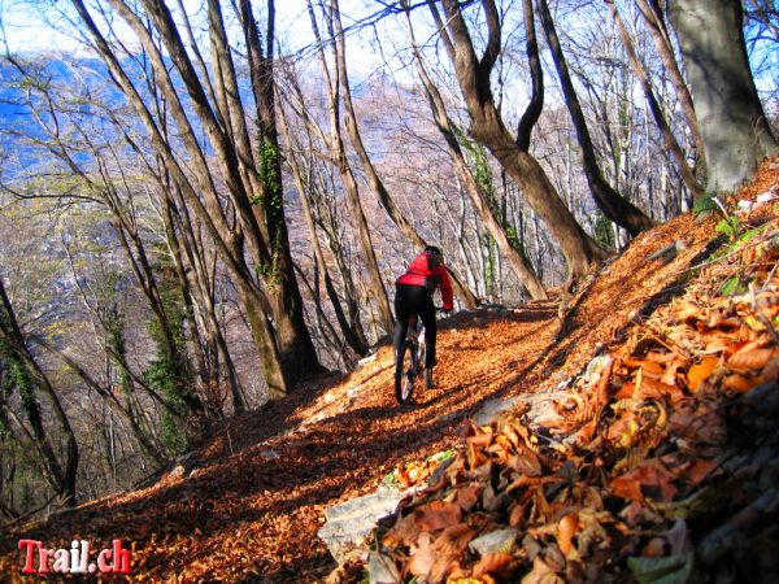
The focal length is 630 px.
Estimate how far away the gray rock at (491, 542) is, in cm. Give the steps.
Edge pixels: (469, 547), (517, 536)
Physical size ≈ 15.5 cm
Apparent size = √((517 - 469)² + (547 - 536)²) = 49 px
Depth = focal length × physical size / apparent size = 630 × 15.5 / 49 = 199.3 cm
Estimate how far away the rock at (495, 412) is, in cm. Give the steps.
Edge pixels: (475, 424), (519, 397)
Physical size ≈ 32.2 cm
Apparent size = √((519 - 475)² + (424 - 397)²) = 52 px
Depth = focal length × physical size / apparent size = 630 × 32.2 / 52 = 390.1 cm
